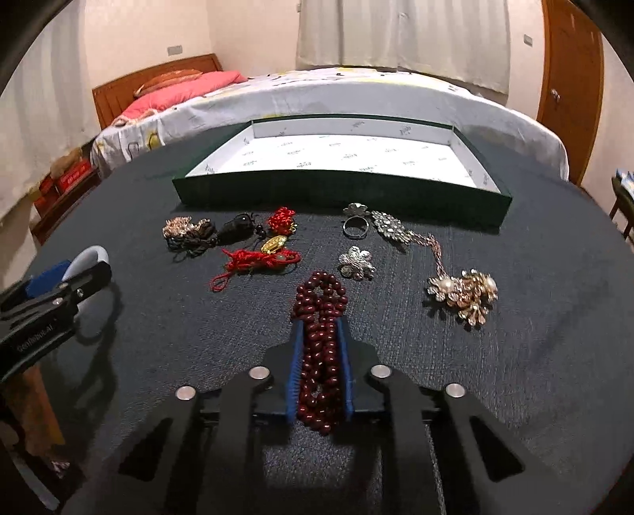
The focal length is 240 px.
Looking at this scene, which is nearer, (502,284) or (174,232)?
(502,284)

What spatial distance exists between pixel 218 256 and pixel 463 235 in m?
0.194

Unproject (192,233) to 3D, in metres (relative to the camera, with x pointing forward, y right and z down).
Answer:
(0.189, -0.112, -0.028)

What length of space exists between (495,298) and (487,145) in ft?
1.342

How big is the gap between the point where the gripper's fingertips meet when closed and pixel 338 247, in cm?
6.7

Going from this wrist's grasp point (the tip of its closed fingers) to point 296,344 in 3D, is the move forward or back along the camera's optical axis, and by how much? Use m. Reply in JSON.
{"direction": "back", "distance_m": 0.034}

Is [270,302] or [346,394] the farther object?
[270,302]

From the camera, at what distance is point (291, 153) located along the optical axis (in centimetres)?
29.6

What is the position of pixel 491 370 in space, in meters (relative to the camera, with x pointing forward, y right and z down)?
(0.099, 0.093, 0.057)

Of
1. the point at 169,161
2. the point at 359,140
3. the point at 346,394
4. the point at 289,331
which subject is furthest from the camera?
the point at 169,161

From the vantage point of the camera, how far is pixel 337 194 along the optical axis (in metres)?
0.190

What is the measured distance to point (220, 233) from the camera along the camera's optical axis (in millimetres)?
178

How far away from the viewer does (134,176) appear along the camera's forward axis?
35.0 cm

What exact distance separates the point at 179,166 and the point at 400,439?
425 millimetres

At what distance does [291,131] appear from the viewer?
1.132 feet

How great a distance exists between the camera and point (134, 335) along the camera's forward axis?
0.128 meters

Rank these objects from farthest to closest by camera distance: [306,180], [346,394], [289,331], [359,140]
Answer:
[359,140] → [306,180] → [289,331] → [346,394]

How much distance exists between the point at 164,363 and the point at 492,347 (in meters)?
0.194

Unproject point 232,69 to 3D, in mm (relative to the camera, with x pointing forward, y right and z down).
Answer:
(1574, -811, -1803)

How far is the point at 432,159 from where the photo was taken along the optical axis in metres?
0.267

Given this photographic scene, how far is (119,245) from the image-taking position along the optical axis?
202 millimetres

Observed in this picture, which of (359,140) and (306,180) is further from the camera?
(359,140)

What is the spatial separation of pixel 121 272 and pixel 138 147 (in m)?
0.951

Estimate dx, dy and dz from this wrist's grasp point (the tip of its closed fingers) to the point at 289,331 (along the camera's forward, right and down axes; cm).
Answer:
(0.0, -1.9, 0.0)

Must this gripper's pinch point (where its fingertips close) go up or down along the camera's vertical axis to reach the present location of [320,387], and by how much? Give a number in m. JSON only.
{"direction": "down", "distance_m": 0.020}

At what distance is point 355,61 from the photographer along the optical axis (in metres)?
1.317

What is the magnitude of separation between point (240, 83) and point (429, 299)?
5.710 ft
